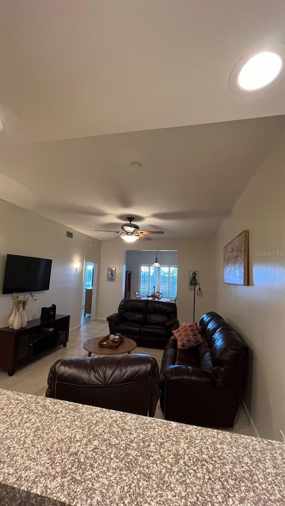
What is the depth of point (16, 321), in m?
3.561
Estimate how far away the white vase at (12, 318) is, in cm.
359.6
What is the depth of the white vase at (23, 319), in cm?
370.9
